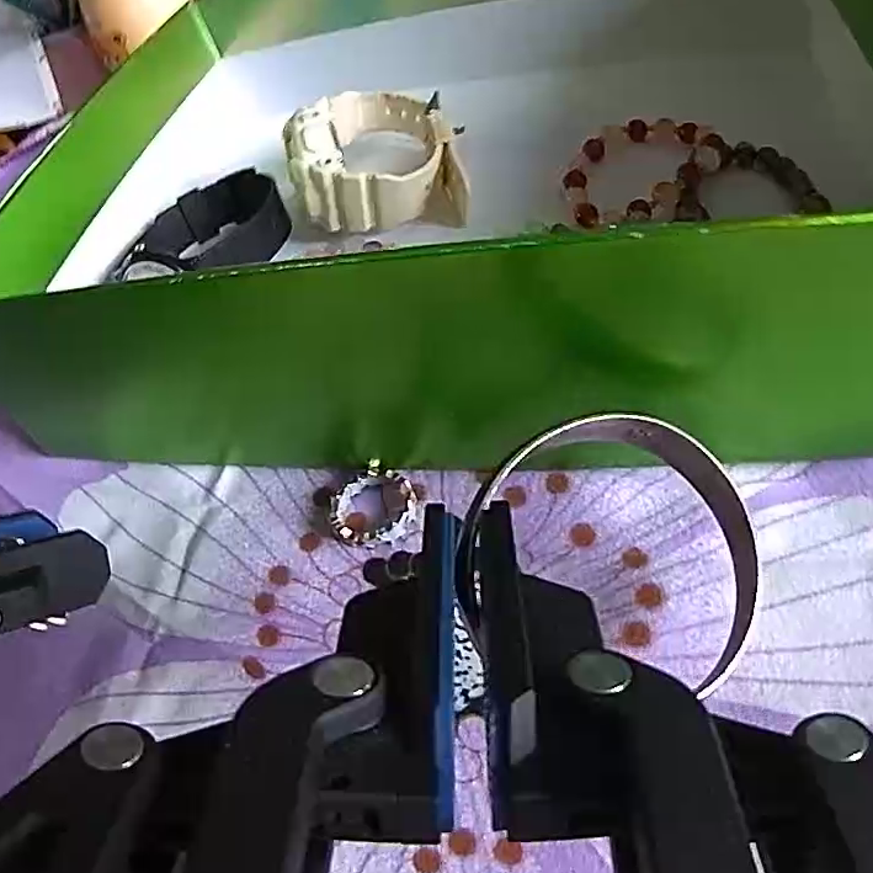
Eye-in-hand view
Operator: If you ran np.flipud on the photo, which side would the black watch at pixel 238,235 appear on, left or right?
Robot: Left
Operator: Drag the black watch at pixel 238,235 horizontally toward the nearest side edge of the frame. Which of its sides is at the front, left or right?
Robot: Left
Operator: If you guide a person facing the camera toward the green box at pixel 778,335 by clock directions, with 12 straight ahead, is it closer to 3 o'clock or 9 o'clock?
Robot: 9 o'clock
